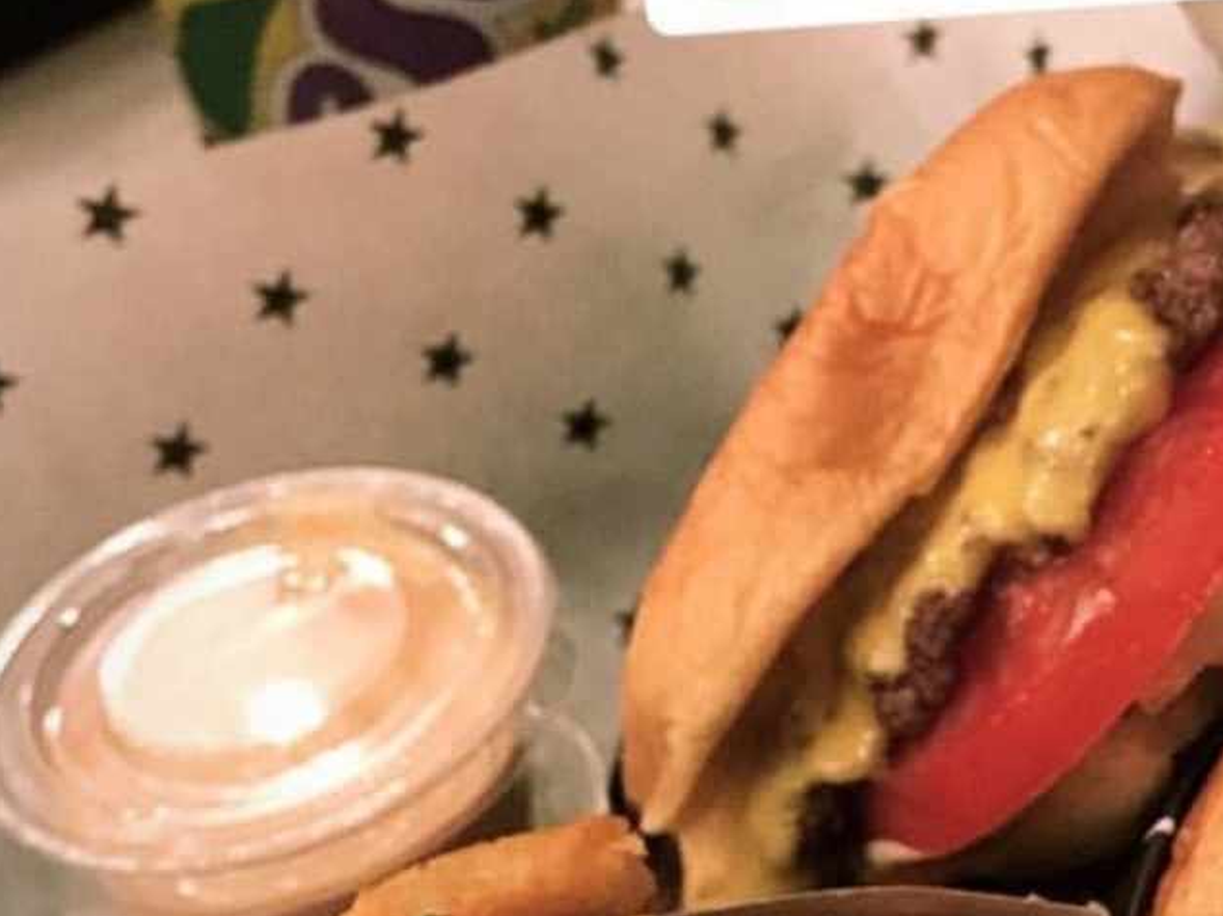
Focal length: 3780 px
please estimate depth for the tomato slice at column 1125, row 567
about 402 mm
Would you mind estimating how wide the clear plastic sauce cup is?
about 69 mm
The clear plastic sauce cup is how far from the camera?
about 438 mm
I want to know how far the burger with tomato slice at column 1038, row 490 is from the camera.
about 403 mm
